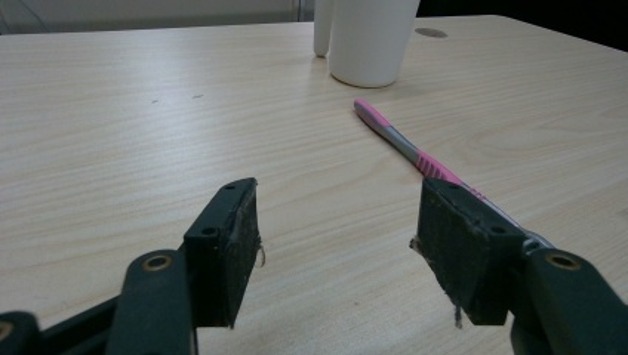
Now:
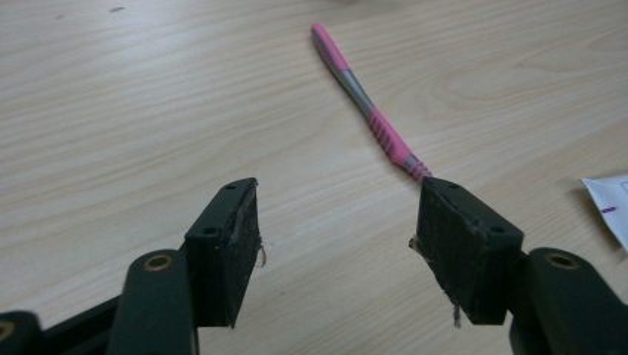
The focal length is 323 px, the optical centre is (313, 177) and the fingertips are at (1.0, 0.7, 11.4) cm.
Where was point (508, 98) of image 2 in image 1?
[541, 149]
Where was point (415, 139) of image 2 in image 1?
[462, 178]
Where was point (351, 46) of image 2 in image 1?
[389, 116]
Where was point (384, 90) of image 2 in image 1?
[424, 144]
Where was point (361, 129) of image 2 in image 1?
[409, 170]
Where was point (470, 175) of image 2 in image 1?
[525, 205]
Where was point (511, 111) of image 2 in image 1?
[547, 158]
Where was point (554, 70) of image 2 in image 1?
[576, 130]
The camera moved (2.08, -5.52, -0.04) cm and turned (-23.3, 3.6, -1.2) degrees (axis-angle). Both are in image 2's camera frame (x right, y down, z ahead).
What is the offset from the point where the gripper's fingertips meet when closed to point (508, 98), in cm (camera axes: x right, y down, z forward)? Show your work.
Same point in image 1: (541, 149)
Lens distortion: small
Corrected for the turn = (541, 149) rotated by (23.3, -3.6, 1.2) degrees = (539, 13)
Disparity in y = 13 - 98 = -85 px
Pixels from centre = 13 - 177 = -164 px
Depth = (focal length · move down - pixels from centre · move ahead) / disparity = (323 · (-5.52) - (-164) · (-0.04)) / (-85) = (-1782.96 - 6.56) / (-85) = -1789.52 / (-85) = 21.1 cm
Right of the camera ≈ 12.9 cm
Down from the camera ≈ -5.3 cm
Offset = (right, down, depth) - fingertips = (12.9, -5.3, 21.1) - (1.0, 0.7, 11.4) = (11.9, -6.0, 9.7) cm
If I closed now, would that point be between the fingertips? no
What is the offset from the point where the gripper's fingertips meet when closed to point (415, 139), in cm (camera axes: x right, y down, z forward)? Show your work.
Same point in image 1: (462, 178)
Lens distortion: small
Corrected for the turn = (462, 178) rotated by (23.3, -3.6, 1.2) degrees = (450, 44)
Disparity in y = 44 - 139 = -95 px
Pixels from centre = 44 - 177 = -133 px
Depth = (focal length · move down - pixels from centre · move ahead) / disparity = (323 · (-5.52) - (-133) · (-0.04)) / (-95) = (-1782.96 - 5.32) / (-95) = -1788.28 / (-95) = 18.8 cm
Right of the camera = (x - centre x) · depth / focal length = (415 - 313) · 18.8 / 323 = 5.9 cm
Down from the camera = (y - centre y) · depth / focal length = (139 - 177) · 18.8 / 323 = -2.2 cm
Offset = (right, down, depth) - fingertips = (5.9, -2.2, 18.8) - (1.0, 0.7, 11.4) = (4.9, -2.9, 7.4) cm
If I closed now, would that point be between the fingertips? no
